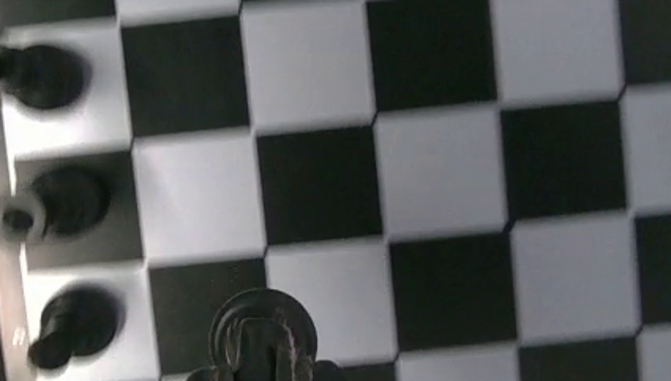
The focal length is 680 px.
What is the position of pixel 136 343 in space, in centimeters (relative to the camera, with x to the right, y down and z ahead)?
(-5.3, 4.1, 17.7)

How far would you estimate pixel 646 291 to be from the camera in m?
0.19

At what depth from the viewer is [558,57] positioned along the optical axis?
182 millimetres

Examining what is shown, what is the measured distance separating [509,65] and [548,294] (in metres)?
0.06

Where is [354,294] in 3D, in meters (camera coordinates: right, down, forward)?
(0.004, 0.027, 0.183)

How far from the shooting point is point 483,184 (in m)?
0.18

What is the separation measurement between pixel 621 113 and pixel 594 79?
11mm

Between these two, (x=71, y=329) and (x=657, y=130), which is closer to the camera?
(x=71, y=329)

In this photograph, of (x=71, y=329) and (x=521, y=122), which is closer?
(x=71, y=329)

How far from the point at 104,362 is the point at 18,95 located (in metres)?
0.07

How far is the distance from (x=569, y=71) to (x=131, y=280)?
0.416 ft

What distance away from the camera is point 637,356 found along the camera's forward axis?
0.633ft

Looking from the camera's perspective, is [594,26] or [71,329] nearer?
[71,329]

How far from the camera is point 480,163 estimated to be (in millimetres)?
183

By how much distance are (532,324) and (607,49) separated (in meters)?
0.07

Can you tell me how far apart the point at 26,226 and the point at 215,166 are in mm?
53

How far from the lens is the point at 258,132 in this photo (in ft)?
0.57

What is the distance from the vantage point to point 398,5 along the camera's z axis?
17.6 cm

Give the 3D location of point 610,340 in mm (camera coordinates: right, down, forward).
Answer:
(72, 40, 192)

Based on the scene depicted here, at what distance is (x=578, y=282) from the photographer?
0.620 feet

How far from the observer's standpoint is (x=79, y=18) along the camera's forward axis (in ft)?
0.55
